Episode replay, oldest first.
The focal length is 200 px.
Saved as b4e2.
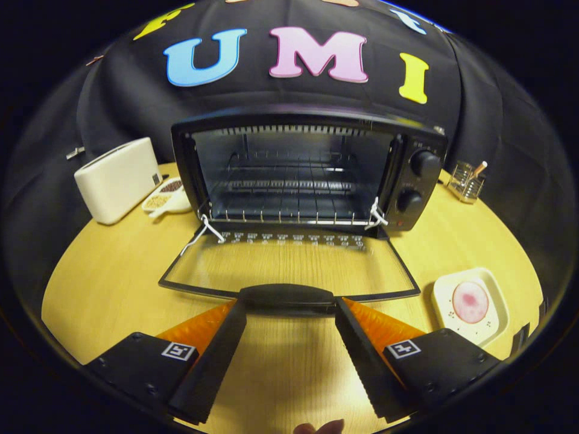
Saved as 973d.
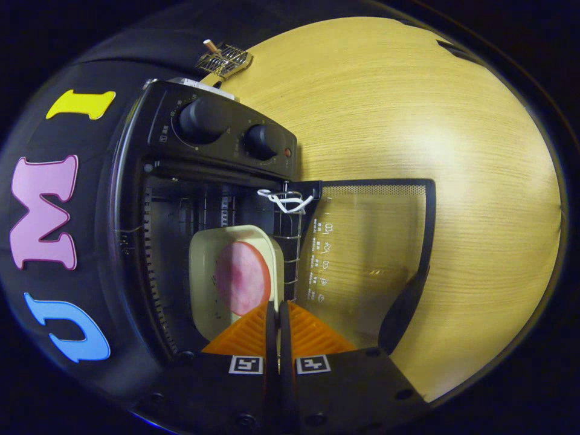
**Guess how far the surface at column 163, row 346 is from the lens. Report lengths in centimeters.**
10.1 cm

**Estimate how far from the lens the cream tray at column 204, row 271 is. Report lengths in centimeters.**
20.7 cm

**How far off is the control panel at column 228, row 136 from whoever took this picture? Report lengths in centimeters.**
13.7 cm

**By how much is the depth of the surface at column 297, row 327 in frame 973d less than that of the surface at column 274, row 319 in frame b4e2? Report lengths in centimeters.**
9.1 cm

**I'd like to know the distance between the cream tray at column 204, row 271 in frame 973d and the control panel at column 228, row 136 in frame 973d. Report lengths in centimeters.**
16.8 cm

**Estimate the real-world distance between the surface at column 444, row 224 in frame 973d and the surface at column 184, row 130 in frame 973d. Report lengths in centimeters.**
24.0 cm

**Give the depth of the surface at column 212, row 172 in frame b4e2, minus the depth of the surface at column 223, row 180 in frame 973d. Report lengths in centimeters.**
13.8 cm

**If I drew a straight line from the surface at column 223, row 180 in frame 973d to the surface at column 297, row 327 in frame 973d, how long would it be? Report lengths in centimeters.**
13.4 cm

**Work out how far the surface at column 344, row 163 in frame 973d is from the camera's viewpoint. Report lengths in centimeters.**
21.4 cm

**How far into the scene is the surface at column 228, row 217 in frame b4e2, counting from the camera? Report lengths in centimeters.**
27.6 cm

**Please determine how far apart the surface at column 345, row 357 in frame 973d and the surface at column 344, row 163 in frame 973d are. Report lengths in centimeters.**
21.0 cm

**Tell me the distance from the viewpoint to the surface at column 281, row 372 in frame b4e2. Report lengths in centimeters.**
13.8 cm

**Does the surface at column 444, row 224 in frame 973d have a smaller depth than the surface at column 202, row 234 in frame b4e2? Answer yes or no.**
yes

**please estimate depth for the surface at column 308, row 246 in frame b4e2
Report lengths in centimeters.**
28.5 cm

